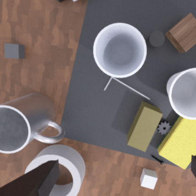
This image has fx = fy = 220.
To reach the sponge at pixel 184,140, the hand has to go right.
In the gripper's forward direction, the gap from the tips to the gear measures 0.294 meters.
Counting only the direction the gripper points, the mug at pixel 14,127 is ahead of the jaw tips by 0.261 meters.
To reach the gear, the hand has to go right.
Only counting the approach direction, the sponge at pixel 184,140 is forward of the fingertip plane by 0.267 meters.
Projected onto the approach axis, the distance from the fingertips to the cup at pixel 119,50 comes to 0.294 meters.
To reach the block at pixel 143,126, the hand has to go right.
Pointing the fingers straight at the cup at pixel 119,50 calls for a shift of 0.006 meters left and 0.074 meters up.
